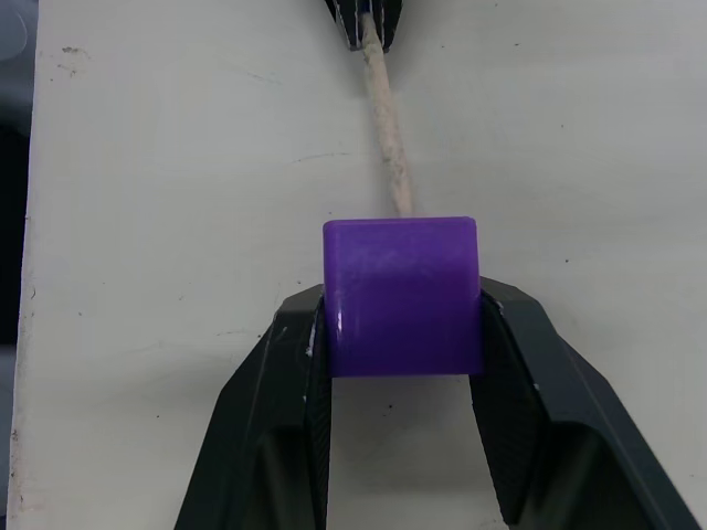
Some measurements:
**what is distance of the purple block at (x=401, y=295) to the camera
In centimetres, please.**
It's 8.0 cm away.

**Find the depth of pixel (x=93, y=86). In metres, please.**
About 0.122 m.

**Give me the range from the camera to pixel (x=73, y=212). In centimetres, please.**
That's 11.3 cm.

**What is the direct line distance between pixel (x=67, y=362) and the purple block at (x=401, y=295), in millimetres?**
I get 84 mm.

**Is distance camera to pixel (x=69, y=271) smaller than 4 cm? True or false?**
false

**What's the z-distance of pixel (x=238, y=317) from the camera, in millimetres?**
Maybe 107 mm.

